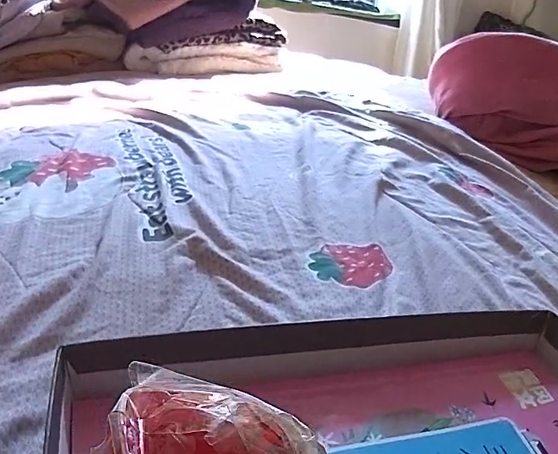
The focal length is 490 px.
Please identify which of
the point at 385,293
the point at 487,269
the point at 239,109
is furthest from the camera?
the point at 239,109

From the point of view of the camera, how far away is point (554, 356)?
0.277 meters

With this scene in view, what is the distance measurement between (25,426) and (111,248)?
15.7cm

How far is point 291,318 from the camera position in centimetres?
29.1

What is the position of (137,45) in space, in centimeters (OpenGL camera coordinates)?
(-29.9, 42.7, -102.1)

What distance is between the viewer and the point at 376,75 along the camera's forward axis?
139.8cm

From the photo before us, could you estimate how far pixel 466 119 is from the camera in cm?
79.7

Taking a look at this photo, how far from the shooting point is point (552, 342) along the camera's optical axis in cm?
28.3

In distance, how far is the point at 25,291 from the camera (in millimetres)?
265

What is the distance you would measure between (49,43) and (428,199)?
905 millimetres

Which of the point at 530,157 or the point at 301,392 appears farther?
the point at 530,157

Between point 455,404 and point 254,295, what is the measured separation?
0.140 meters

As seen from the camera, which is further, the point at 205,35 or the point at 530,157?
the point at 205,35

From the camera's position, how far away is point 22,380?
206 millimetres

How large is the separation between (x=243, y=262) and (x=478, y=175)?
40.1cm

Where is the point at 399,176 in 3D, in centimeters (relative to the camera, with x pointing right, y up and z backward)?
(13.1, 5.9, -52.6)

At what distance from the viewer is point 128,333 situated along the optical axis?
25.5cm

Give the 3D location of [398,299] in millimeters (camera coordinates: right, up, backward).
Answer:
(83, -48, -329)

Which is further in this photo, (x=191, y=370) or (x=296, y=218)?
(x=296, y=218)

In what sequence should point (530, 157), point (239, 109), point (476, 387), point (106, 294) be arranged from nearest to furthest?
point (476, 387), point (106, 294), point (239, 109), point (530, 157)

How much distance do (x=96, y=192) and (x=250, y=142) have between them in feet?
0.685

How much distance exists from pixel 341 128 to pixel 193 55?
52.0cm

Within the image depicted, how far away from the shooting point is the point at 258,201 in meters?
0.422
